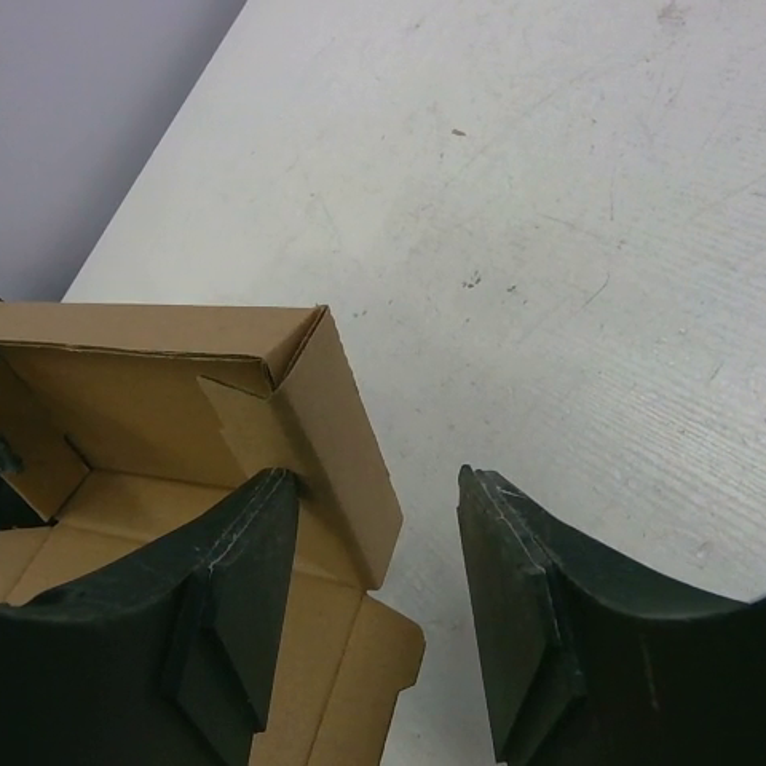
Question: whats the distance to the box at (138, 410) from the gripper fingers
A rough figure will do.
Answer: 8 cm.

